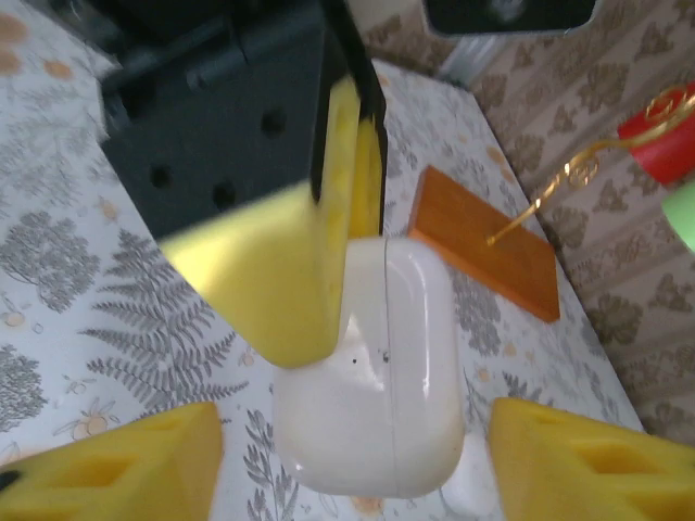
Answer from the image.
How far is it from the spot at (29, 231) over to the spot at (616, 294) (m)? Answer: About 0.624 m.
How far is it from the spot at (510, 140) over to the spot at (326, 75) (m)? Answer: About 0.685 m.
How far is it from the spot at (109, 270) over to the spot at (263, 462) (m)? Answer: About 0.168 m.
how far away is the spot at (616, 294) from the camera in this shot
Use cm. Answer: About 54.7 cm.
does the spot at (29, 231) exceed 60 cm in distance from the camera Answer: No.
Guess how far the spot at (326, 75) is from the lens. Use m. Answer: About 0.087 m.
